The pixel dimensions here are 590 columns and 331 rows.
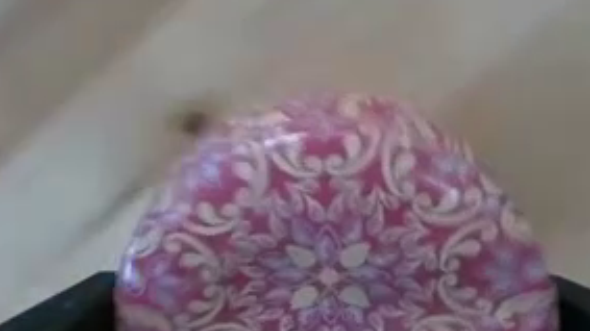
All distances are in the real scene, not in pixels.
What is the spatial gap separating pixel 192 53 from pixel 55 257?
0.051 m

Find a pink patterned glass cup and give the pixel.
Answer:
[338,304]

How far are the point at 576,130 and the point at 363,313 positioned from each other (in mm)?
60

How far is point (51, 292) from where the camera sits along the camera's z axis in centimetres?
13.7

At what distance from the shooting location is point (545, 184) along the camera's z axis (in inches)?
4.95

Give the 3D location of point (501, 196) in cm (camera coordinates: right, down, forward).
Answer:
(2.6, 0.4, 8.6)

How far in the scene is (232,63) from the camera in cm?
12.3

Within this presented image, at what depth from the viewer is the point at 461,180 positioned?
0.084m

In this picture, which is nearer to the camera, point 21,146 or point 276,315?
point 276,315

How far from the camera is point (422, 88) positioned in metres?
0.122

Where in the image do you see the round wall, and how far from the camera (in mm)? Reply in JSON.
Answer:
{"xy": [144, 321], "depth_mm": 88}

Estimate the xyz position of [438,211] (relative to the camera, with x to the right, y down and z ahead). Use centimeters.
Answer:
(1.8, 0.6, 8.4)

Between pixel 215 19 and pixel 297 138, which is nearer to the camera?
pixel 297 138

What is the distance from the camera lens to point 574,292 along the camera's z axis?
96 millimetres

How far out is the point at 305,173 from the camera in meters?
0.083

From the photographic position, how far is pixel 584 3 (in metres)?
0.117

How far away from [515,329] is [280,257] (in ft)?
0.105

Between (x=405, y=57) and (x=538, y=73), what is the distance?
2.3cm
